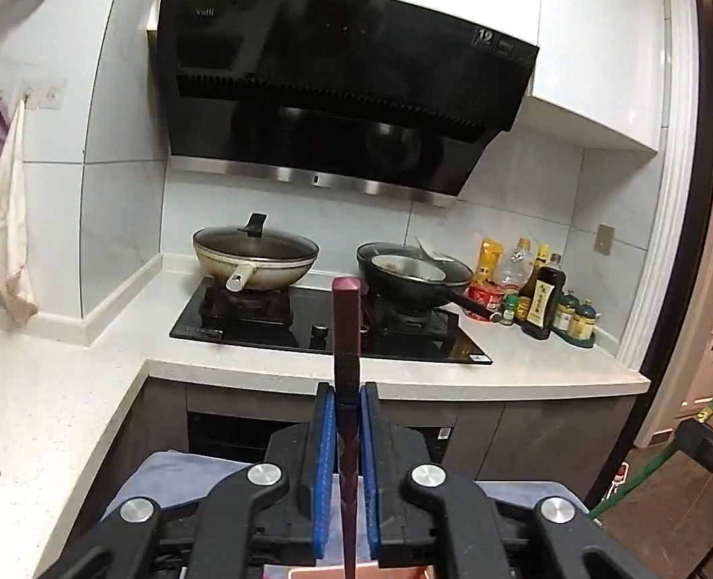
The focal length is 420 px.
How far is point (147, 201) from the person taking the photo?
1035mm

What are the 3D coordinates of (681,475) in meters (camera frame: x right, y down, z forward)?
(1.914, 1.096, 1.709)

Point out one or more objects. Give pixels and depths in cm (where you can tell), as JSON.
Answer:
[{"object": "green chopstick", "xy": [665, 455]}, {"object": "white counter", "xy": [62, 387], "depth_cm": 56.2}, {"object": "dark red chopstick", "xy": [347, 333]}]

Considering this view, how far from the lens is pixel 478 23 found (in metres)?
0.789

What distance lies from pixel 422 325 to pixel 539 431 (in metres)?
0.432

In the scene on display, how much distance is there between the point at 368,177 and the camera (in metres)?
1.212

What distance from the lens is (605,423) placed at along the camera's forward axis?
1030 millimetres

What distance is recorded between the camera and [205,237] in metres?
0.981

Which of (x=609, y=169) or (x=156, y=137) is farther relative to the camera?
(x=609, y=169)

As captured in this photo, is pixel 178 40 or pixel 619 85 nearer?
pixel 178 40

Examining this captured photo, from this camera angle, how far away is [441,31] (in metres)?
0.804

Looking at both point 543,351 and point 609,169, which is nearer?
point 543,351

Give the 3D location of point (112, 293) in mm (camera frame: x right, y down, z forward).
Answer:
(-562, 12, 849)

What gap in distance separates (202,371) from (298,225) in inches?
26.03

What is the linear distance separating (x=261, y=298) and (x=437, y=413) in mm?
517

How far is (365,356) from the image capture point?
36.26 inches

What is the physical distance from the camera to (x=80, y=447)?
45.5 cm

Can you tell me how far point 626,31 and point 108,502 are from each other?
1.679 m
